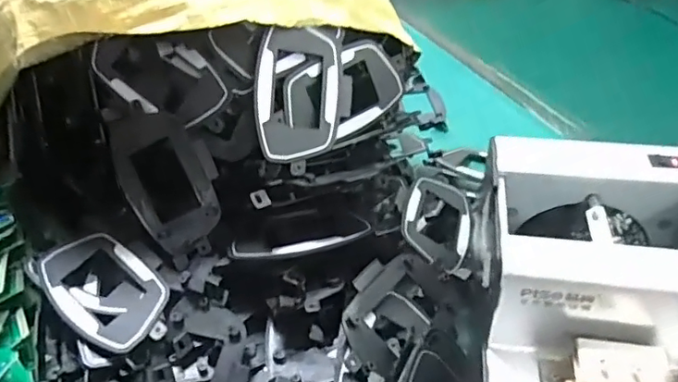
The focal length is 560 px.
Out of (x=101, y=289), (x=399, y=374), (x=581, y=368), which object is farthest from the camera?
(x=101, y=289)

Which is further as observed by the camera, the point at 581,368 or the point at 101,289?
the point at 101,289

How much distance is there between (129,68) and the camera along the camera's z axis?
394mm

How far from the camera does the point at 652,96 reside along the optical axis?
925 millimetres

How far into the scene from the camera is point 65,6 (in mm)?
369

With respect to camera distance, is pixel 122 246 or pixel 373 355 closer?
pixel 373 355

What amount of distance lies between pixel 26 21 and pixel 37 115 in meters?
0.072

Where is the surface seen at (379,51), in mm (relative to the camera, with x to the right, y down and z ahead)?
(31, -106, 429)

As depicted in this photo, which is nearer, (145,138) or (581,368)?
(581,368)

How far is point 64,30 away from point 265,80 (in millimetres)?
136

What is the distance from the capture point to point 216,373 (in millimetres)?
352

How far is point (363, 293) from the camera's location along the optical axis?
378 mm

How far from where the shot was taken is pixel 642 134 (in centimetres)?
95.4

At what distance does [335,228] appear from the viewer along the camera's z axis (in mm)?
412

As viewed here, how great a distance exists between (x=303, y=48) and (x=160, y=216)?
0.158m

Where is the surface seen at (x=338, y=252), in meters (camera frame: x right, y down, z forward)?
(-0.001, 0.045, 0.407)

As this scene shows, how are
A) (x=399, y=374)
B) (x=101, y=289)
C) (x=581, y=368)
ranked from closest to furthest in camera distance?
(x=581, y=368) → (x=399, y=374) → (x=101, y=289)

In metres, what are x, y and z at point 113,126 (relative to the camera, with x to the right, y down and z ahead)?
(-0.159, -0.046, 0.395)

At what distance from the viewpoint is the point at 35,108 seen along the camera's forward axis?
409mm

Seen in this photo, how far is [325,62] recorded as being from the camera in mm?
406

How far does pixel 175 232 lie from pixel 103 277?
6.1cm

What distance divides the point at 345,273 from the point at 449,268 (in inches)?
3.11

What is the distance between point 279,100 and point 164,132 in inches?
3.31
